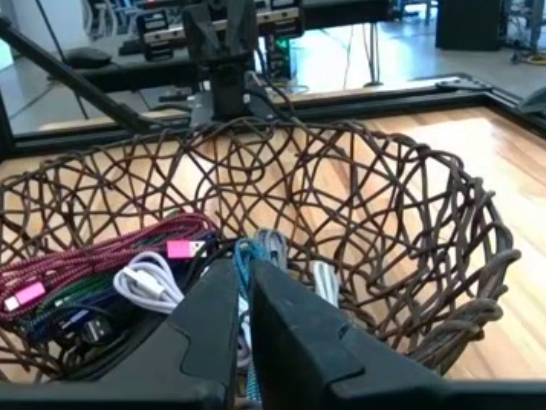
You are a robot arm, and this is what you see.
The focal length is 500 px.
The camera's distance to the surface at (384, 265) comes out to 412 mm.
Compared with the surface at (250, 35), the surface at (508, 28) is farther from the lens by 4692 mm.
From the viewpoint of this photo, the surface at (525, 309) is 363 mm away.
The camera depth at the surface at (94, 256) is 326 mm.
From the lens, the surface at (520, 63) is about 4541 mm away.
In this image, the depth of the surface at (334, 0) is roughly 1028 mm.
